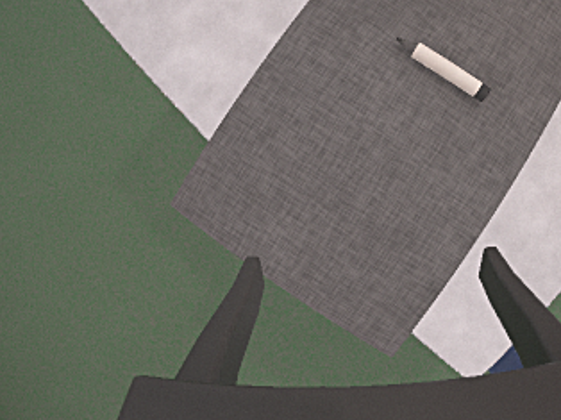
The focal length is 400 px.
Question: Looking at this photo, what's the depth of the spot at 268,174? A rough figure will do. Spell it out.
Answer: forty-three centimetres

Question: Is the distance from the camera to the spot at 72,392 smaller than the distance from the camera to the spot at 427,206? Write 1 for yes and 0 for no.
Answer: 0

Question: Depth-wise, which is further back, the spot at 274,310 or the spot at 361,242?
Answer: the spot at 274,310

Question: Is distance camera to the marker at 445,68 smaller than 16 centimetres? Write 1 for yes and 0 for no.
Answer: 0

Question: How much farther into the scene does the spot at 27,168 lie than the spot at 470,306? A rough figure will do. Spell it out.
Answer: ninety-nine centimetres

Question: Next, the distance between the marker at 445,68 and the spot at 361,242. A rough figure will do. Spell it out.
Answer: twenty centimetres

